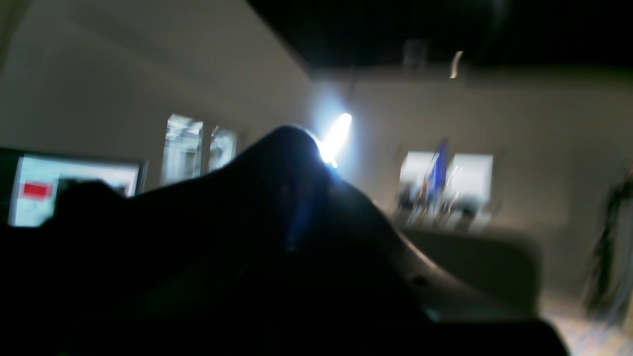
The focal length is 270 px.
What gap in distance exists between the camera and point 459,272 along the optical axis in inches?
22.18

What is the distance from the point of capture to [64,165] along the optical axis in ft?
2.284

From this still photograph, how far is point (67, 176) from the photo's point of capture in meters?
0.701

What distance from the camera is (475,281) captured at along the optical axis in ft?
1.808

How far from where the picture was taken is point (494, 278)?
54.3cm

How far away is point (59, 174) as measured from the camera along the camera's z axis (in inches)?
27.32
